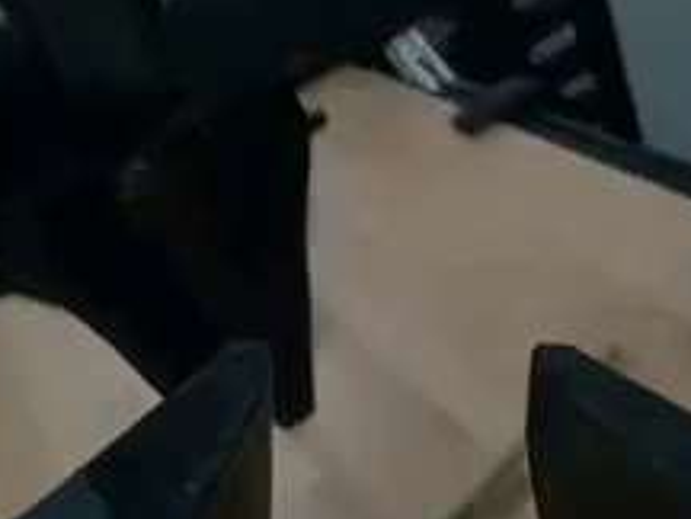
- Work out whether the point at <46, 65> or the point at <391, 459> is the more distant one.
= point at <391, 459>
- Work out whether the point at <663, 337> or the point at <545, 261> is the more distant one.
= point at <545, 261>
- Work out whether the point at <366, 62> or the point at <183, 59> is the more distant one.
= point at <366, 62>
- What is the depth value of the point at <36, 424>, in m? Digits only.
= 0.500
